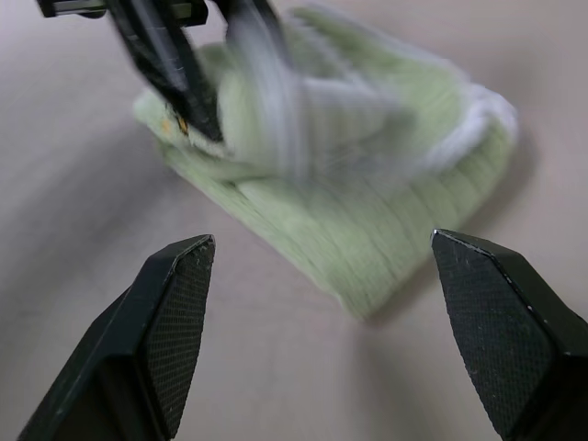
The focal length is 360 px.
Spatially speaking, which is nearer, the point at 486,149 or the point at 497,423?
the point at 497,423

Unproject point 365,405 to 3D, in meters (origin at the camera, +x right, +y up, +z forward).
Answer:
(0.027, -0.065, 0.127)

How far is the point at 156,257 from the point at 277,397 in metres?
0.09

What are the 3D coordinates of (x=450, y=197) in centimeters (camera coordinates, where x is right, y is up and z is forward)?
(6.7, 1.0, 15.1)

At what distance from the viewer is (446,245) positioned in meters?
0.09

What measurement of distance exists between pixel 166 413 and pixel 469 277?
6.8 centimetres

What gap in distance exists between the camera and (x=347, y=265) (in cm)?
14.6

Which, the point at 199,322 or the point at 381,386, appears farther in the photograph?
the point at 381,386

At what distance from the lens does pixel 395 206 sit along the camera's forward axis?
15.2 centimetres

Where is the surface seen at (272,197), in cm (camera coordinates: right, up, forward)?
(-0.8, 1.0, 16.7)

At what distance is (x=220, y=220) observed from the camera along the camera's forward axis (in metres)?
0.19

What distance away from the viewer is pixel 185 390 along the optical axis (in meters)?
0.08

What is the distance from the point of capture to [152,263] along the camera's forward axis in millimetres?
74

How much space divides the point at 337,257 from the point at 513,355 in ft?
0.28

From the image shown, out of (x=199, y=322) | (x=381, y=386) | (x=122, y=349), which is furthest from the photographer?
(x=381, y=386)

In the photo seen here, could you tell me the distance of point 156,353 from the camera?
2.41 inches

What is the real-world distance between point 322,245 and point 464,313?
0.07 metres

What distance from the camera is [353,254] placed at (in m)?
0.15

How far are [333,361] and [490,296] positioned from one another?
8.1cm

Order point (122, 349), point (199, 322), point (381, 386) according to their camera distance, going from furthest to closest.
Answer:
1. point (381, 386)
2. point (199, 322)
3. point (122, 349)

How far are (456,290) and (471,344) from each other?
1.3 cm

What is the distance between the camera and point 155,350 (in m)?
0.06

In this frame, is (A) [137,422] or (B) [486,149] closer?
(A) [137,422]
